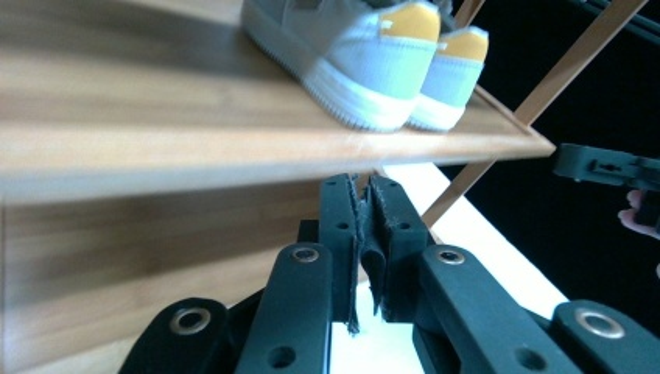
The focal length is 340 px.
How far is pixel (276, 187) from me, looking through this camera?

around 40.7 cm

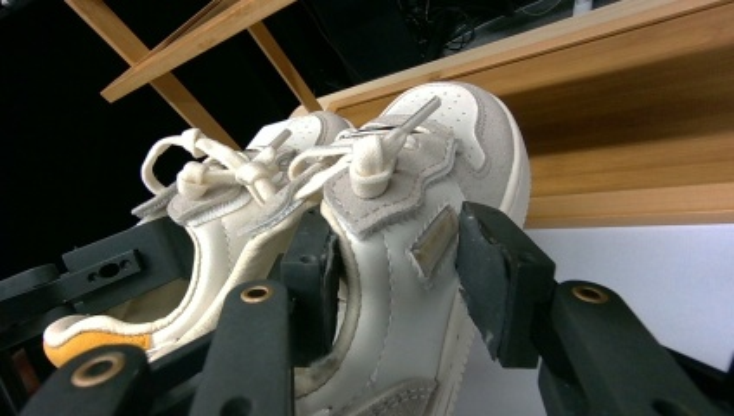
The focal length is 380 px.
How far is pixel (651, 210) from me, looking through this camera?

around 20.5 cm

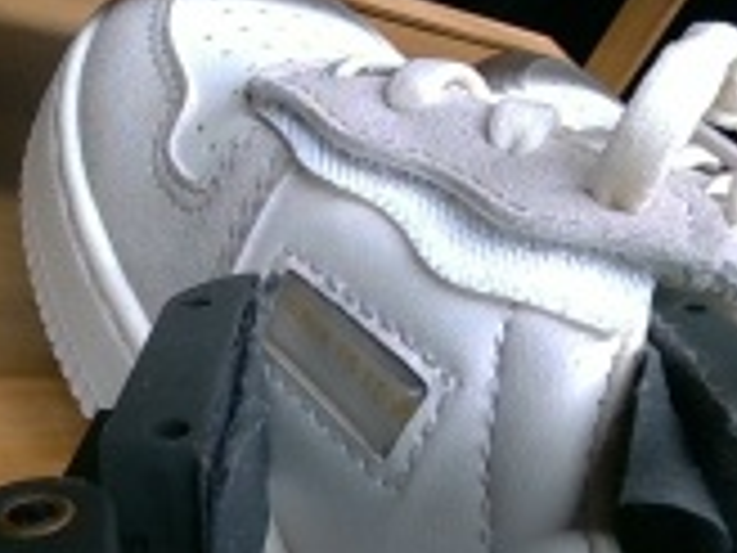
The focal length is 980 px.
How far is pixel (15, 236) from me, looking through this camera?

around 18.2 cm

